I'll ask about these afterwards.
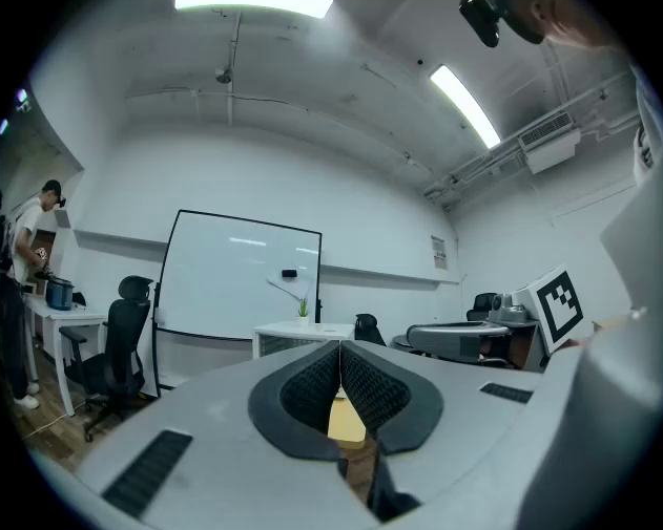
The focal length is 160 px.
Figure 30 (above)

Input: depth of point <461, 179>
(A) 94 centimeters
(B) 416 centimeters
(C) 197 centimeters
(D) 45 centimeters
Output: C
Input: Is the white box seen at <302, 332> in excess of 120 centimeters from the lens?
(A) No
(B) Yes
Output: A
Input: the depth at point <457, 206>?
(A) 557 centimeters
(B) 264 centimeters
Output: B
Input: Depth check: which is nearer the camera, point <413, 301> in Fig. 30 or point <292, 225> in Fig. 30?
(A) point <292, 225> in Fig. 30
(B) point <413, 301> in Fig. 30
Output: A
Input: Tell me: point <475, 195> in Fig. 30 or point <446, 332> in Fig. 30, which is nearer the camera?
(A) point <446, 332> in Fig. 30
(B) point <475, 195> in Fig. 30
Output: A
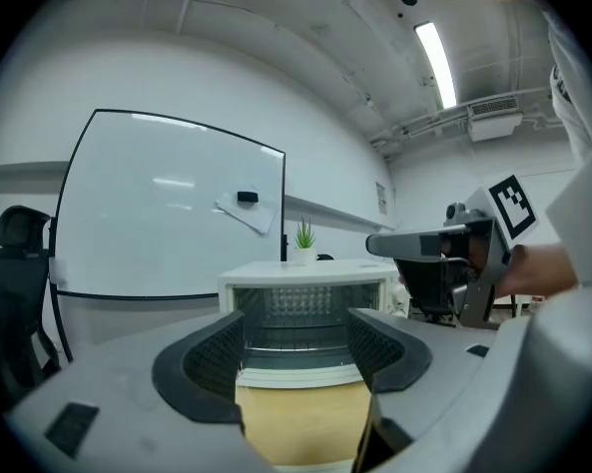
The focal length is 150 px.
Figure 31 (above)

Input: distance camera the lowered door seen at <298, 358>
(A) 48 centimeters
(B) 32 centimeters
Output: B
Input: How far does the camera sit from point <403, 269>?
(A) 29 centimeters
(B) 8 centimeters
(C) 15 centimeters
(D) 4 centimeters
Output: C
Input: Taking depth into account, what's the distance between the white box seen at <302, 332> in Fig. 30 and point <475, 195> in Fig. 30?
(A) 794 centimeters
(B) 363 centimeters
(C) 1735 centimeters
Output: B
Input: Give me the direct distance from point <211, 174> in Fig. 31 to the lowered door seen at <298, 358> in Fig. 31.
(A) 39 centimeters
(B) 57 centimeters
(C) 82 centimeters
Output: C
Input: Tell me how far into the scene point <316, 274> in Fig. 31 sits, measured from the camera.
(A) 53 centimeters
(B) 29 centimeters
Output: B
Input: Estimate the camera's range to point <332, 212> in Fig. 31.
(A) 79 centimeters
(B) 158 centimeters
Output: B
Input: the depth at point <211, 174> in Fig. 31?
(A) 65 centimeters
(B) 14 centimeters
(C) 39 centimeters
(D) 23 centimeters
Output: A
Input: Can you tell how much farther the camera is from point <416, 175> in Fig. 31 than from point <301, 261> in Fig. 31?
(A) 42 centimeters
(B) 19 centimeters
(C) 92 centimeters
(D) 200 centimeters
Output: D
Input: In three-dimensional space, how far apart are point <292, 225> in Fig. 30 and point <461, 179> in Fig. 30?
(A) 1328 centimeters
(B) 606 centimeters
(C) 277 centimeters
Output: C
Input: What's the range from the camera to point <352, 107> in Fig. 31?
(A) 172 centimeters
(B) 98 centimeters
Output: A
